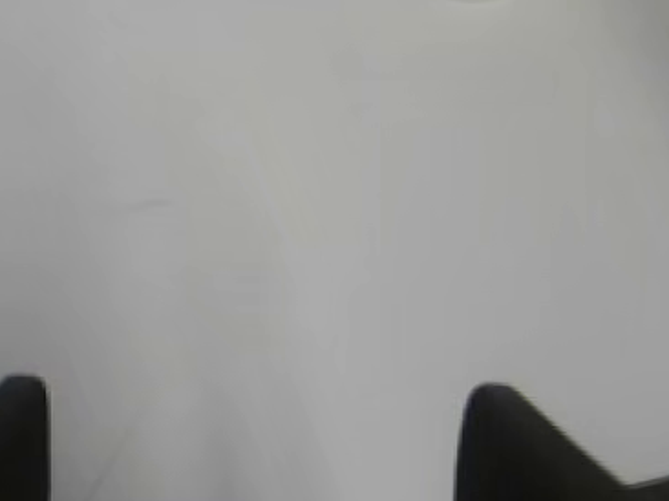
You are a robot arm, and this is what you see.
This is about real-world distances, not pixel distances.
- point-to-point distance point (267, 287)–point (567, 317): 11.8 cm
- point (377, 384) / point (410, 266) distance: 5.3 cm
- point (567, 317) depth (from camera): 36.9 cm
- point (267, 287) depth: 36.6 cm
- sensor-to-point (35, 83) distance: 40.1 cm
